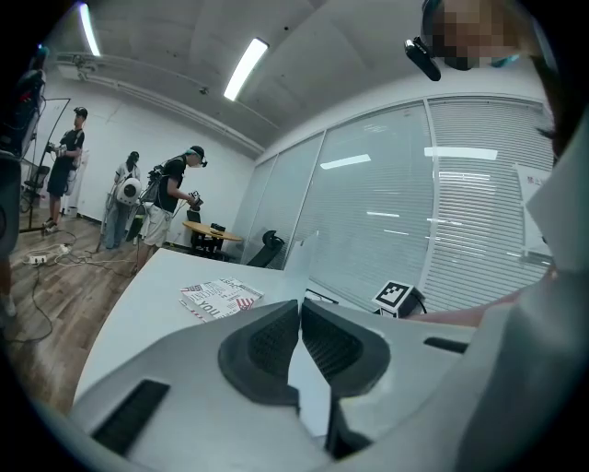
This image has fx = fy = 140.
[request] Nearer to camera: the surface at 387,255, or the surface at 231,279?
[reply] The surface at 231,279 is nearer.
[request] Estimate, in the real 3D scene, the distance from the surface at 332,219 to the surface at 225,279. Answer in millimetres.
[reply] It's about 858 millimeters.
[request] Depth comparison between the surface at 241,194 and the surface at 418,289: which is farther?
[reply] The surface at 241,194, I'd say.
